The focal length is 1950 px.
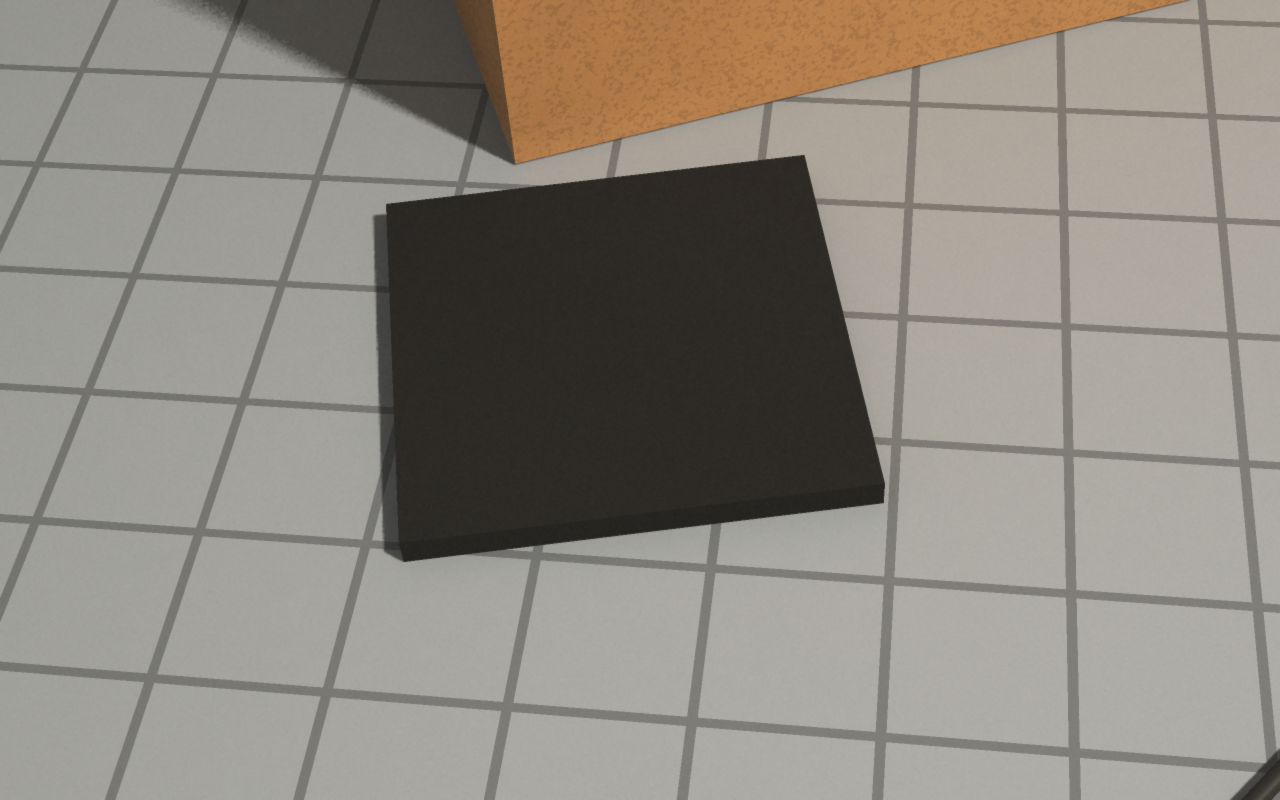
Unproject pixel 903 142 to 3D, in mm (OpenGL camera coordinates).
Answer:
(68, 67, -505)

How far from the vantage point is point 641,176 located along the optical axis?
0.492 m

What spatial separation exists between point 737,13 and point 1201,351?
0.465 ft

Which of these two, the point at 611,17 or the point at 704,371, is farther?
the point at 611,17

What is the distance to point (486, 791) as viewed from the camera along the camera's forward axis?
1.278ft

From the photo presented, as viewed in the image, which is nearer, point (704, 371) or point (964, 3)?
point (704, 371)

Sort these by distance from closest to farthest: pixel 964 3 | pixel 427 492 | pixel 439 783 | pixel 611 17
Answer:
pixel 439 783
pixel 427 492
pixel 611 17
pixel 964 3

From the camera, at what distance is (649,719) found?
398mm

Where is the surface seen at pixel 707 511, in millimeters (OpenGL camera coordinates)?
(15, -24, -425)

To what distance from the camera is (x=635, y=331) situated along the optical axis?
45.8 centimetres

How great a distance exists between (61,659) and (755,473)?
0.506ft

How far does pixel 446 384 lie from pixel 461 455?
2.2 centimetres

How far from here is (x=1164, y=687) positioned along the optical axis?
0.396m

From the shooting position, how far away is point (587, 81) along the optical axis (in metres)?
0.493

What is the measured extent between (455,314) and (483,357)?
1.6 centimetres

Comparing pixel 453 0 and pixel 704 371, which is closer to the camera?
pixel 704 371

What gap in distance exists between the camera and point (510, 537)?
42.5 centimetres

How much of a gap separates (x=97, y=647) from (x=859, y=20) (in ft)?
0.807

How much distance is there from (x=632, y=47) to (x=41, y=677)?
0.208m

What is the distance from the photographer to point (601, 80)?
49.4 cm

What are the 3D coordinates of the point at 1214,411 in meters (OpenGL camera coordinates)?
(0.130, -0.003, -0.442)

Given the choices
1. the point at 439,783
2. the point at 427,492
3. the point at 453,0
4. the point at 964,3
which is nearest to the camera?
the point at 439,783

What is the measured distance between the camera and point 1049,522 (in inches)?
16.71
